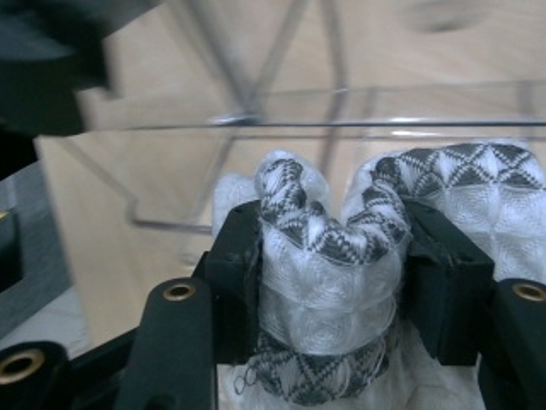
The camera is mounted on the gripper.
Operator: Is point (497,193) or point (439,72) the nearer one?
Options: point (439,72) | point (497,193)
Robot: point (497,193)
Operator: Report the depth value at point (490,284).
Options: 1.5 cm | 13.1 cm | 3.0 cm | 6.3 cm
Robot: 6.3 cm
Operator: nearer the camera? point (62,257) or point (365,101)
Options: point (62,257) | point (365,101)
Robot: point (365,101)
